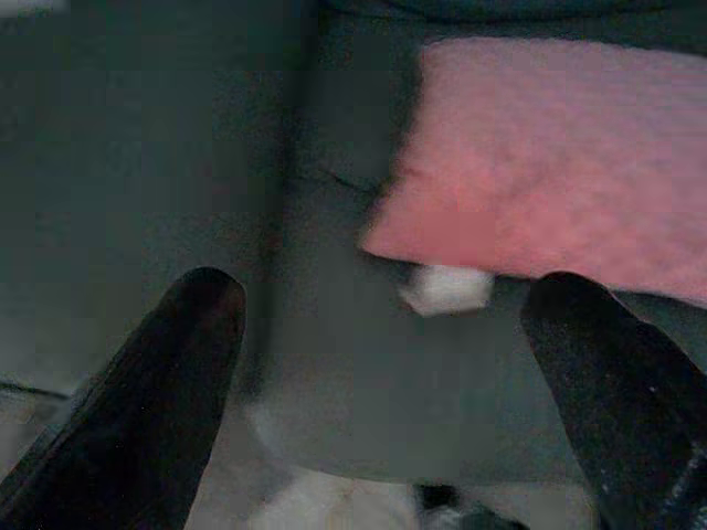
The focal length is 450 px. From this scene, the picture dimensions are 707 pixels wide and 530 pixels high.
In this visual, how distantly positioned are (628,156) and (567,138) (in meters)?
0.040

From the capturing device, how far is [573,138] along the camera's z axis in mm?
307

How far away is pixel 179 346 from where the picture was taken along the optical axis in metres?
0.071

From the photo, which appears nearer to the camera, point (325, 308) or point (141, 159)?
point (141, 159)

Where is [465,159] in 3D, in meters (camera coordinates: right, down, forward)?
(0.078, -0.074, 0.316)

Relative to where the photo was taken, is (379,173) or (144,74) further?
(379,173)

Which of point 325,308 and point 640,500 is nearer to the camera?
point 640,500

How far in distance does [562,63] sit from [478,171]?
0.413ft

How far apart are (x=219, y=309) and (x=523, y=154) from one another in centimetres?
27.8

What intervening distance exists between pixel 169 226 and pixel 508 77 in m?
0.275

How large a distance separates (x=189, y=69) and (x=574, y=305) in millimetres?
329

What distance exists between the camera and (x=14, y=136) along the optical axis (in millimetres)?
280

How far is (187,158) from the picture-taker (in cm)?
30.9

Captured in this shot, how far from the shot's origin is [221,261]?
31.4cm

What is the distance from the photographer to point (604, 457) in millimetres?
73

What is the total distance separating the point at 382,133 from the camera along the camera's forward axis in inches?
17.10

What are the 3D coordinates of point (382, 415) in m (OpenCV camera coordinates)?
(0.020, 0.116, 0.339)

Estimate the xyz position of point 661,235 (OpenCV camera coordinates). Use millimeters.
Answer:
(199, -19, 287)

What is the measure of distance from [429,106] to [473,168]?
3.28 inches

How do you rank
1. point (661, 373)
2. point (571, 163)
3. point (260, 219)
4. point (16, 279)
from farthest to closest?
point (260, 219)
point (571, 163)
point (16, 279)
point (661, 373)

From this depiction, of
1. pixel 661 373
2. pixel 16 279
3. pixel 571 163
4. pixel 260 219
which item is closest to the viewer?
pixel 661 373

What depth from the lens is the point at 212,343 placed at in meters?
0.082

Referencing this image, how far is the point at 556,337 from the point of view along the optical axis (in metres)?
0.090
